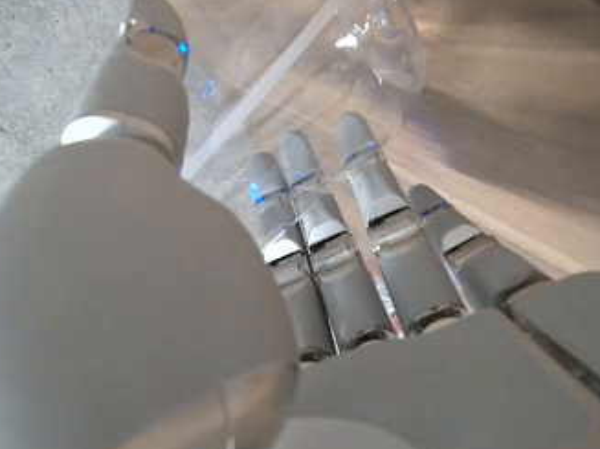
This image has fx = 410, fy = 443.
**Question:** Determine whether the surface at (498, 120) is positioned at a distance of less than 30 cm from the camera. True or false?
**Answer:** True.

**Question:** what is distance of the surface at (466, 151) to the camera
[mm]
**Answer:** About 185 mm.

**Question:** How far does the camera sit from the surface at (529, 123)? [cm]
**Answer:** About 14.1 cm.

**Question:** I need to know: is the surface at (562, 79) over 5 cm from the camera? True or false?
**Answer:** True.

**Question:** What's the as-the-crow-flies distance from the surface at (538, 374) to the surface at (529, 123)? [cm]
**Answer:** About 10.4 cm.

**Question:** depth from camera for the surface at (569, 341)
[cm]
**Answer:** About 6.6 cm.

